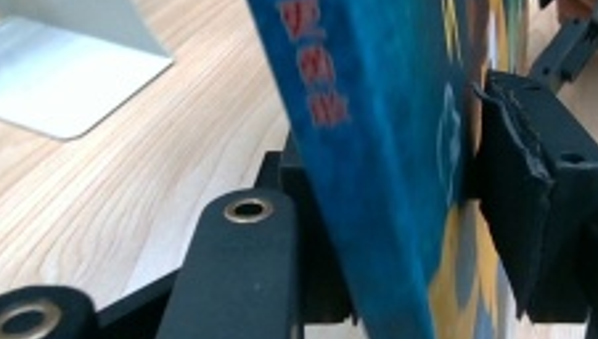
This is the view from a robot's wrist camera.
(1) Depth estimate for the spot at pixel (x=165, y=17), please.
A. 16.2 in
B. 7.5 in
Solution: A. 16.2 in
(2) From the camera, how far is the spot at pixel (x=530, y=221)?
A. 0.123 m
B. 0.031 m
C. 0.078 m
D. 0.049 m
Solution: C. 0.078 m
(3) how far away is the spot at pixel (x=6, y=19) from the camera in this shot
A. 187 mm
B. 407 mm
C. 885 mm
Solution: B. 407 mm
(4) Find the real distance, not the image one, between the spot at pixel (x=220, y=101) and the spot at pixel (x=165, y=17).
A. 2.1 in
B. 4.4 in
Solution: B. 4.4 in
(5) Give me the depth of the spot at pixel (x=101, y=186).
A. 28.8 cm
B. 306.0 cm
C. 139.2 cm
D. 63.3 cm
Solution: A. 28.8 cm
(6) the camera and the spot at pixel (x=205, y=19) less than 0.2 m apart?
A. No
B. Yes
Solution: A. No
